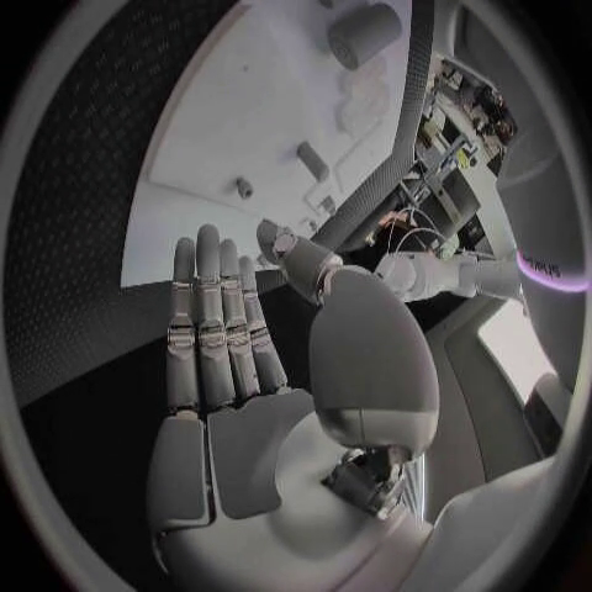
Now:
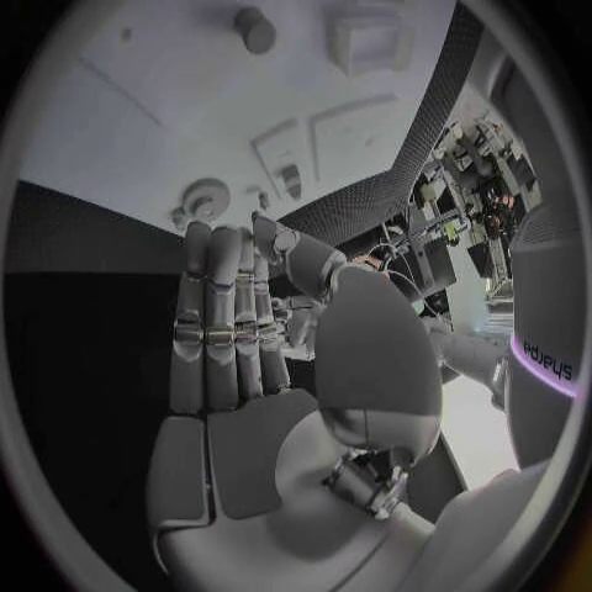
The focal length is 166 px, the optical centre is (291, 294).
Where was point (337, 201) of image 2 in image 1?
[357, 195]
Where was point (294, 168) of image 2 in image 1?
[327, 196]
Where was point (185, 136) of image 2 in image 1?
[268, 215]
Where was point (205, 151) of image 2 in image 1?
[278, 216]
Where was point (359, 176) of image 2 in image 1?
[370, 172]
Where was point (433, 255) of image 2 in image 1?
[453, 189]
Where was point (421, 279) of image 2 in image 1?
[447, 217]
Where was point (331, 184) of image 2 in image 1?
[351, 189]
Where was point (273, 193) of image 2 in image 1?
[315, 216]
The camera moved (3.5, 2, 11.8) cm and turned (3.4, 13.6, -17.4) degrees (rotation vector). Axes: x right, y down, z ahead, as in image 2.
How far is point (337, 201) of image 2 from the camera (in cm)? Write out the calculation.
Match in image 1: (357, 195)
Lens distortion: too large to triangulate
Depth ≈ 34.6 cm
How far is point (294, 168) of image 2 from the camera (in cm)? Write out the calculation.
Match in image 1: (327, 196)
Lens distortion: too large to triangulate
Depth ≈ 20.5 cm
